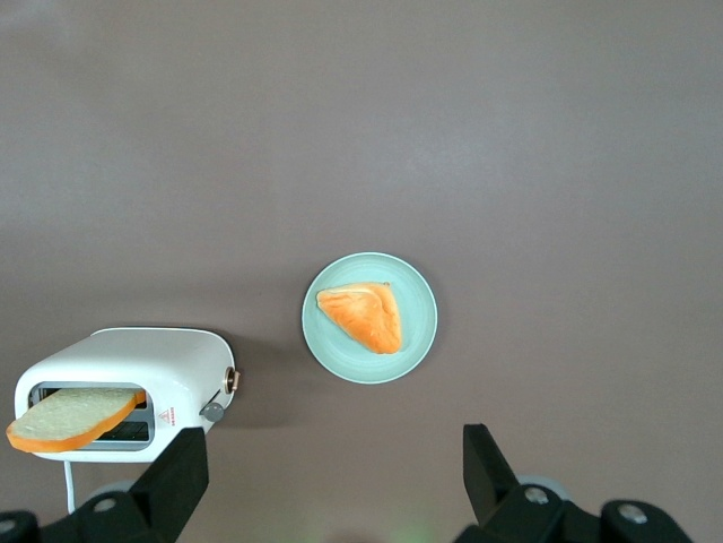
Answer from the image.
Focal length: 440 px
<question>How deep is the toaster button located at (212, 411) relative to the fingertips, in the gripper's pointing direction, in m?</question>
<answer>0.361m.</answer>
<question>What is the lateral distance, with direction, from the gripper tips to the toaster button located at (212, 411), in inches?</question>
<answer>Left: 7.2in.</answer>
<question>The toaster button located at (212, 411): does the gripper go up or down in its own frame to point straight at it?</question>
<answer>Down.</answer>
